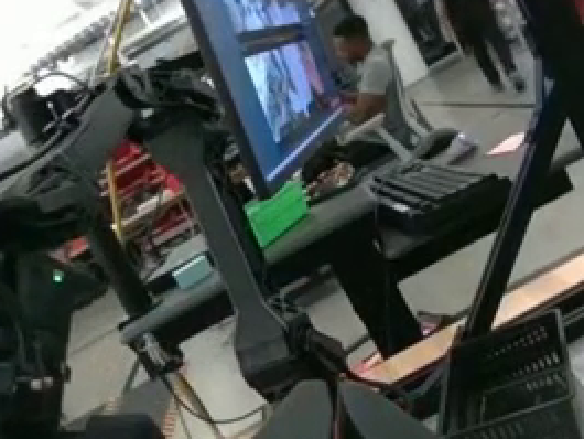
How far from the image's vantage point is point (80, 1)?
4713 millimetres

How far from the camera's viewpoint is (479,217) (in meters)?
1.054

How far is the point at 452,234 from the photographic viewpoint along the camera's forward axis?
1.064 metres

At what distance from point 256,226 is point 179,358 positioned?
0.280 metres

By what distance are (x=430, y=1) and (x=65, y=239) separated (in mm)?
4821

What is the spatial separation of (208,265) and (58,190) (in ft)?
2.377

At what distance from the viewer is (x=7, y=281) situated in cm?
44.1

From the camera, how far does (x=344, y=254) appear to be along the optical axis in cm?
112.0

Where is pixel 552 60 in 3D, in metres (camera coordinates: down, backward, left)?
(-0.144, -0.677, -0.238)

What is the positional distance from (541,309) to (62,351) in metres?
0.504

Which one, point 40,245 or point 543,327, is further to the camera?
point 543,327

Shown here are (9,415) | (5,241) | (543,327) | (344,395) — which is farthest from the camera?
(543,327)

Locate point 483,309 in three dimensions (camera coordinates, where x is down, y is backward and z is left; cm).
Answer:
(9.0, -70.6, -18.9)

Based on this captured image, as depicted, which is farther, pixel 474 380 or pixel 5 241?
pixel 474 380

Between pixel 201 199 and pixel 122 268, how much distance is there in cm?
50.4

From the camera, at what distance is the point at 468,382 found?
0.683 m

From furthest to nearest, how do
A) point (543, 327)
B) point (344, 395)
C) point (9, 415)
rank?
1. point (543, 327)
2. point (9, 415)
3. point (344, 395)

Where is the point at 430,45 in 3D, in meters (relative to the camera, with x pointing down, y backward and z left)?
(-1.165, -4.986, -0.933)

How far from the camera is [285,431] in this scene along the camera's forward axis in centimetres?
8.2

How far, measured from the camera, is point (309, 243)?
1.116 metres

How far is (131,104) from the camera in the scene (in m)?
0.612

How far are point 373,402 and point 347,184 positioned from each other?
1.217 meters

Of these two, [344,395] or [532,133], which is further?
[532,133]
